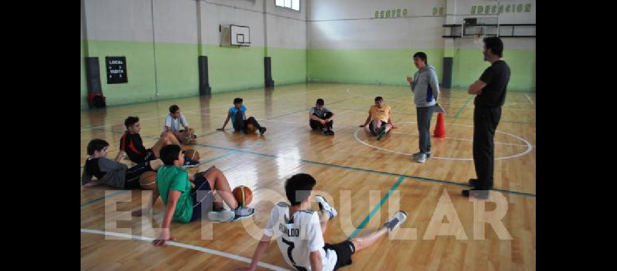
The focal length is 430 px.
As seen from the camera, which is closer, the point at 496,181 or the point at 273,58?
the point at 496,181

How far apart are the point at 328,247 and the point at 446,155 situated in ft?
13.8

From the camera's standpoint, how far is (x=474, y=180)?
514 cm

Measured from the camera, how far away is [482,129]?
15.6ft

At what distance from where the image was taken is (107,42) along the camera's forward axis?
13000mm

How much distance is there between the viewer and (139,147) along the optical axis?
19.6 ft

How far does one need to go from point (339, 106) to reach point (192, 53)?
21.9ft

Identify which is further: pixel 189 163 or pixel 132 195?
pixel 189 163

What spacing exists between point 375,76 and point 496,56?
18624 millimetres

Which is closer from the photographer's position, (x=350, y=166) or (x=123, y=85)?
(x=350, y=166)

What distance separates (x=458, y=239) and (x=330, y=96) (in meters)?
12.9

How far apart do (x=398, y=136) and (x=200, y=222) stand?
518 centimetres

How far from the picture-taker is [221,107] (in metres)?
13.1

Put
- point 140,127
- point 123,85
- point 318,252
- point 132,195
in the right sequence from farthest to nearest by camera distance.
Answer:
point 123,85 → point 140,127 → point 132,195 → point 318,252

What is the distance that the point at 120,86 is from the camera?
1358 cm

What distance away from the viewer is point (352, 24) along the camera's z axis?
23.0 metres

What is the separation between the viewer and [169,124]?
7.51 m

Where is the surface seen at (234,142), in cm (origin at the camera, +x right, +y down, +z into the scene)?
(-137, 12, 788)

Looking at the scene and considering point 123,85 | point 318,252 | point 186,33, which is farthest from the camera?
point 186,33

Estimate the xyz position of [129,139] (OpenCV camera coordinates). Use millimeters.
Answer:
(-2487, 56, 5922)

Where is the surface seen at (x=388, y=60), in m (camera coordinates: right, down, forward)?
(4.22, -3.91, 22.45)

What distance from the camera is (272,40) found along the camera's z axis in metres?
21.0

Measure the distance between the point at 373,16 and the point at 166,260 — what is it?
20667mm
